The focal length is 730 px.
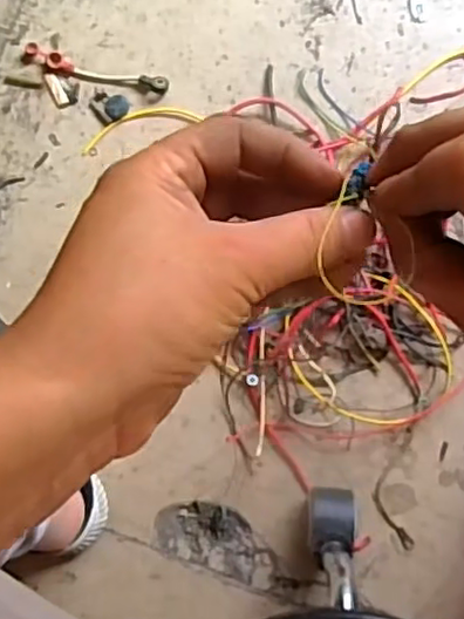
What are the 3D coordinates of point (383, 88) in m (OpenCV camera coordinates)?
(0.144, -0.211, 0.692)

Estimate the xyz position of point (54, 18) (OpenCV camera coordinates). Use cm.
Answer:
(-17.4, -28.6, 69.2)

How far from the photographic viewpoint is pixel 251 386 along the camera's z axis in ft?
2.20

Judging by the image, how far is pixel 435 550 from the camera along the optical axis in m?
0.68

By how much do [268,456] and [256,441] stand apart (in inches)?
0.70

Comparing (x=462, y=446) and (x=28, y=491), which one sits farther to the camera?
(x=462, y=446)

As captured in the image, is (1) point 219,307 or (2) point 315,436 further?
(2) point 315,436

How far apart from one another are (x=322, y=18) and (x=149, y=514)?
0.49m

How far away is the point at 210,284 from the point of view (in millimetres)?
214

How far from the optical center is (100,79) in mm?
688

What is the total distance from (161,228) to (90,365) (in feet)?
0.15

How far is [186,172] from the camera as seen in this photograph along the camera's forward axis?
0.789 ft

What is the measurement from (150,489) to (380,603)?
223mm

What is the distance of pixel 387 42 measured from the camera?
692 millimetres

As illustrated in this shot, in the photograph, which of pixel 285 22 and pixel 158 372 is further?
pixel 285 22

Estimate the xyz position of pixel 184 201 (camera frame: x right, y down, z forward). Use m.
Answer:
(-0.016, -0.035, 0.236)

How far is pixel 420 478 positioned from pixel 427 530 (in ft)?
0.15

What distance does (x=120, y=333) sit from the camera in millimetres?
205

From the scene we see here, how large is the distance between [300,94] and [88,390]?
546mm

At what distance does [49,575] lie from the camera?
666 millimetres

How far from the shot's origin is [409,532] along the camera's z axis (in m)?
0.68
